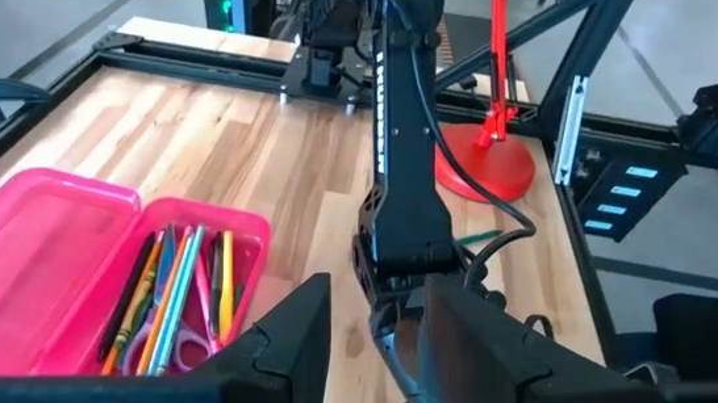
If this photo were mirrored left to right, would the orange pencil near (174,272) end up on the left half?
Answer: No.
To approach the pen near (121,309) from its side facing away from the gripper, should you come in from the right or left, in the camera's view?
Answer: Left.
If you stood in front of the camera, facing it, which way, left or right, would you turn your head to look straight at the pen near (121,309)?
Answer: Right.
